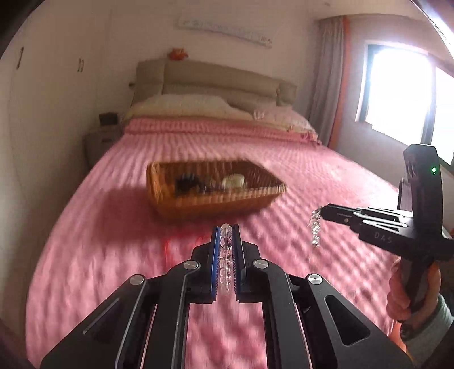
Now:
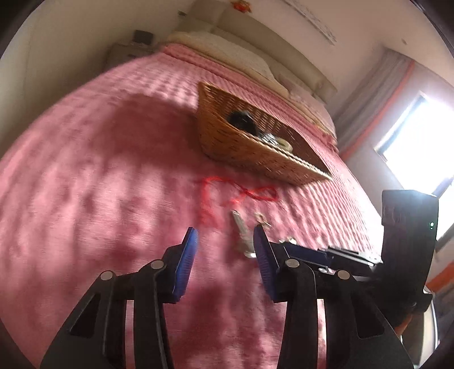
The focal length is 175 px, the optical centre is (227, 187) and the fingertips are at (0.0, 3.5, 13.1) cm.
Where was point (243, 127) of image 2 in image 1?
[191, 185]
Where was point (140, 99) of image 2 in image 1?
[114, 192]
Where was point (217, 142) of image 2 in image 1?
[166, 212]
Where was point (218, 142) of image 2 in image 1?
[167, 212]
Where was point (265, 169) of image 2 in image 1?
[217, 213]
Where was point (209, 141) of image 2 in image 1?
[164, 213]
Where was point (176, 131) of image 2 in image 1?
[144, 209]
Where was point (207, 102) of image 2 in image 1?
[154, 182]
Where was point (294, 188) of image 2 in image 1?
[257, 213]
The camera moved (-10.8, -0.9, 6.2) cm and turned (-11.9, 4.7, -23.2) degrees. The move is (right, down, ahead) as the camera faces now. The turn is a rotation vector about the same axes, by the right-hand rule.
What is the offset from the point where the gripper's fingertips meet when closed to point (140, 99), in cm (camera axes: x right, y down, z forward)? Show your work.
In image 1: (114, 192)
Lens distortion: too large to triangulate
Estimated depth ≈ 24.6 cm
Right of the camera ≈ -15.1 cm
Down from the camera ≈ -15.3 cm
Offset = (right, down, depth) - fingertips = (-15.1, -15.3, 24.6) - (0.0, 3.5, 13.1) = (-15.1, -18.8, 11.5) cm
Is that point where the fingertips would close? no
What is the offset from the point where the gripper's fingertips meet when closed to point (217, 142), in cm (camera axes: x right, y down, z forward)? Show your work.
In image 1: (166, 212)
Lens distortion: small
With the camera's turn undone = (166, 212) rotated by (11.9, -4.7, 23.2) degrees = (151, 147)
Parallax in x = 151 - 217 = -66 px
Pixels from centre = 151 - 227 = -76 px
Depth = (focal length * move right - pixels from centre * move ahead) / parallax = (175 * (-10.8) - (-76) * 6.2) / (-66) = (-1890 - (-471.2)) / (-66) = -1418.8 / (-66) = 21.5 cm
Right of the camera ≈ -1.2 cm
Down from the camera ≈ -5.7 cm
Offset = (right, down, depth) - fingertips = (-1.2, -5.7, 21.5) - (0.0, 3.5, 13.1) = (-1.2, -9.2, 8.4) cm
Is that point where the fingertips would close? no
